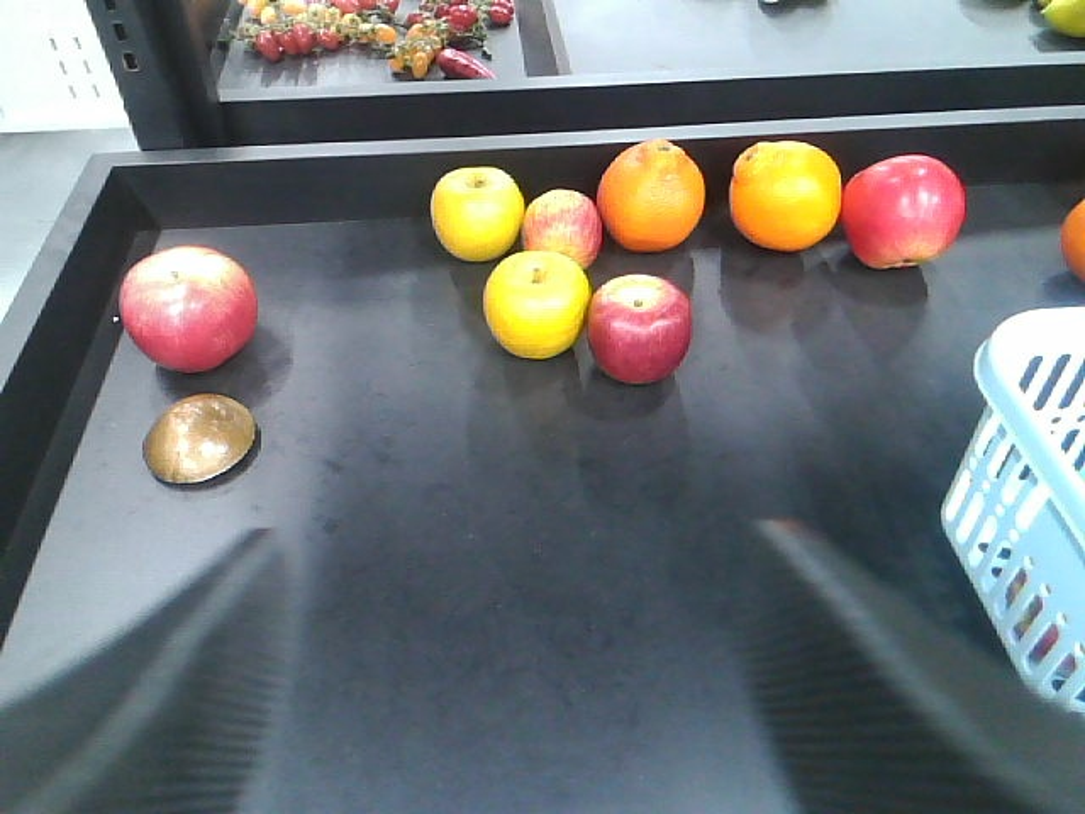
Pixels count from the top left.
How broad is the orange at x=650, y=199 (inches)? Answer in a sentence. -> The real-world width of the orange at x=650, y=199 is close to 3.5 in.
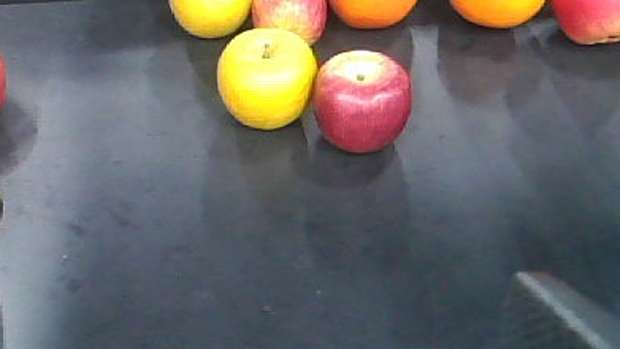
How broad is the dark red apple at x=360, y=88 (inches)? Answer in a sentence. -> The real-world width of the dark red apple at x=360, y=88 is close to 3.0 in.
